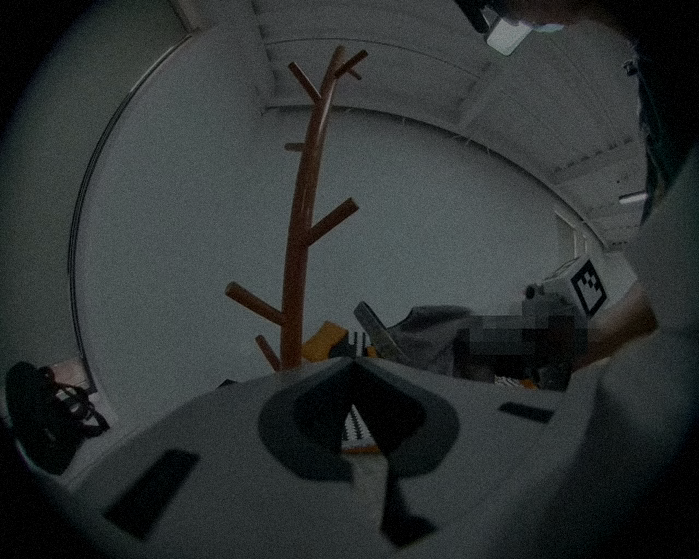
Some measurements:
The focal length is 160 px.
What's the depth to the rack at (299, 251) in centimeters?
Approximately 20.8 centimeters.
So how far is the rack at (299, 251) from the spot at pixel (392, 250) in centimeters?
Approximately 107.6 centimeters.
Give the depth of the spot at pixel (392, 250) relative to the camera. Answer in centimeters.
Approximately 119.6 centimeters.
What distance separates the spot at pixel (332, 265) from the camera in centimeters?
Approximately 116.9 centimeters.
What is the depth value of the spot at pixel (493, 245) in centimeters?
Approximately 125.4 centimeters.
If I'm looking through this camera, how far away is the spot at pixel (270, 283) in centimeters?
Approximately 111.7 centimeters.
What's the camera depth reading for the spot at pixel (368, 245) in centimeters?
Approximately 117.9 centimeters.
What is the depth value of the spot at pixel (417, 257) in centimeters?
Approximately 121.3 centimeters.
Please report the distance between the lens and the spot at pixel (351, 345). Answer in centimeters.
Approximately 117.2 centimeters.
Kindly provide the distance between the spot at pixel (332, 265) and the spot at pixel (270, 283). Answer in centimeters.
Approximately 46.9 centimeters.
